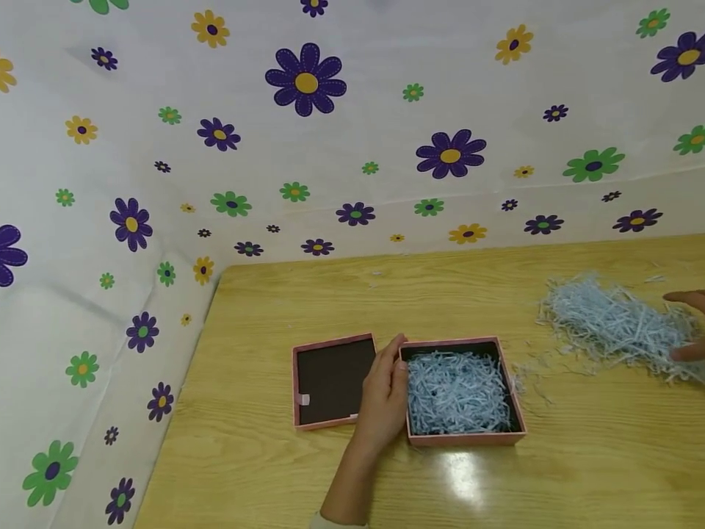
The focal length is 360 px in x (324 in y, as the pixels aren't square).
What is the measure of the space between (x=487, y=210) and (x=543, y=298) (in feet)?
0.65

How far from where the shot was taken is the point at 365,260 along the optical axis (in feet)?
2.55

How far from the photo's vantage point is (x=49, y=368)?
434mm

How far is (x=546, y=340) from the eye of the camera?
0.60 metres

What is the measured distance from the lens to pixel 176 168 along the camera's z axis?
589 millimetres

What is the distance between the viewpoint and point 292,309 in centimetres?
73.0

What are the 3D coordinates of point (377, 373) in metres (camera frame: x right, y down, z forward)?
(0.035, 0.168, 0.505)

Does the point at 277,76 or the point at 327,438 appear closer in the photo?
the point at 277,76

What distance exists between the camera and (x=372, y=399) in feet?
1.57

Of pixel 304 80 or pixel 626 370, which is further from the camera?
pixel 626 370

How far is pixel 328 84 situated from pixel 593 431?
0.62 m

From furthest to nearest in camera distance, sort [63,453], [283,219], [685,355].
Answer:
[283,219]
[685,355]
[63,453]

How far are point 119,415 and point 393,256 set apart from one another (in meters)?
0.57

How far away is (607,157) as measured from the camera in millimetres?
520

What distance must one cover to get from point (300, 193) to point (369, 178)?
4.87 inches

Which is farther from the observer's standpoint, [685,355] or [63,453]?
[685,355]

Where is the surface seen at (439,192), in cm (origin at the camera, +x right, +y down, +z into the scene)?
(14.5, -13.3, 61.2)

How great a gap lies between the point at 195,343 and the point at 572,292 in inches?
27.57

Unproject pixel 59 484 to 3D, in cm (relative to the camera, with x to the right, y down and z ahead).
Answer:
(-35.5, 29.5, 42.5)

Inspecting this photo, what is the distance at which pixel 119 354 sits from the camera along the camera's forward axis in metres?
0.54

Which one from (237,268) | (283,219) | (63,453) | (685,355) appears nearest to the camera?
(63,453)

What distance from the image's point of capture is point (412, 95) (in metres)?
0.46

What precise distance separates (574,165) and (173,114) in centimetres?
58.3
